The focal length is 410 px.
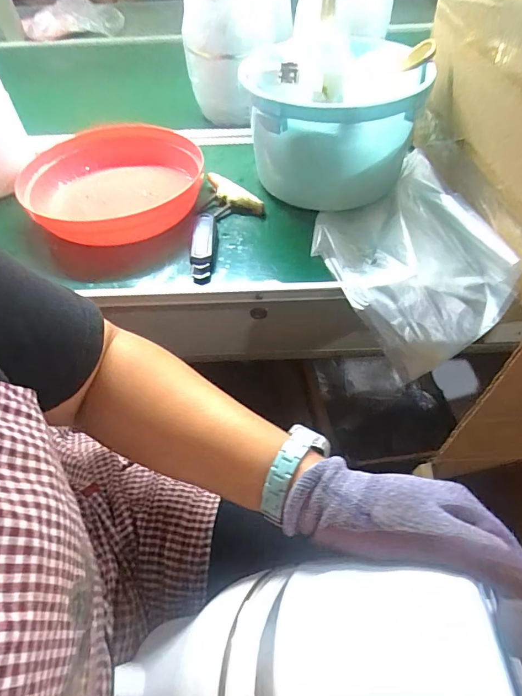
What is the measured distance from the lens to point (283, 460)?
257mm

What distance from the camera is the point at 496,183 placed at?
0.396 m

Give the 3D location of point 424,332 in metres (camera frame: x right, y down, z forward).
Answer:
(0.162, -0.015, 0.399)

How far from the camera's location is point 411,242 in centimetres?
42.5

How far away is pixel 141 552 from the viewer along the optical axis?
34.2cm

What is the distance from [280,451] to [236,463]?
3.2 cm

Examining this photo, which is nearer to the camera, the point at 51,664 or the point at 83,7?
the point at 51,664

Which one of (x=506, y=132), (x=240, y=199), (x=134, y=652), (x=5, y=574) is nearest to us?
(x=5, y=574)

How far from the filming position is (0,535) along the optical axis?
0.161 m

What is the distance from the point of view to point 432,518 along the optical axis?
215 millimetres

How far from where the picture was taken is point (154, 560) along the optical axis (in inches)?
13.36

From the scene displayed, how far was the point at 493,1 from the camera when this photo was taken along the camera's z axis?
0.386 metres

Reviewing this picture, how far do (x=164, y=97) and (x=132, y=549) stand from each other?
0.741 metres

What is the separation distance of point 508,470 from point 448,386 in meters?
0.364

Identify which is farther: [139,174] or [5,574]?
[139,174]

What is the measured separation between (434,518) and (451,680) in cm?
6.6

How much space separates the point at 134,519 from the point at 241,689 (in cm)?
16.7

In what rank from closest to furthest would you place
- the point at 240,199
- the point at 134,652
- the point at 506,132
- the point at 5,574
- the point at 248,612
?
the point at 5,574, the point at 248,612, the point at 134,652, the point at 506,132, the point at 240,199

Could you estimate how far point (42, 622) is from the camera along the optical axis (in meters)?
0.168

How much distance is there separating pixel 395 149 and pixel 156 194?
0.289 meters

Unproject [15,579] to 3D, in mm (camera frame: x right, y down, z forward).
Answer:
(-94, 88, 160)

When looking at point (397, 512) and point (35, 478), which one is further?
point (397, 512)

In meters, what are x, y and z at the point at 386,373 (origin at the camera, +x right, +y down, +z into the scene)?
(0.264, 0.052, 0.852)
